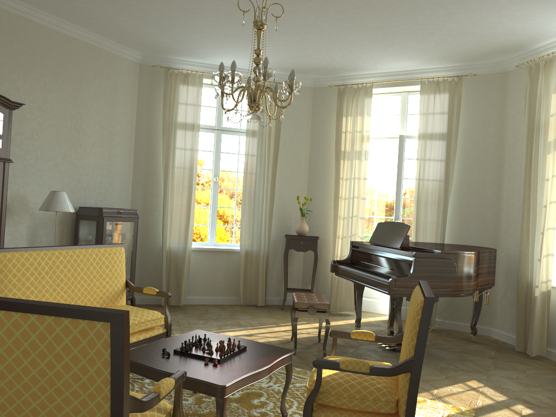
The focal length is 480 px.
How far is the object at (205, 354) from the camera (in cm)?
329.7
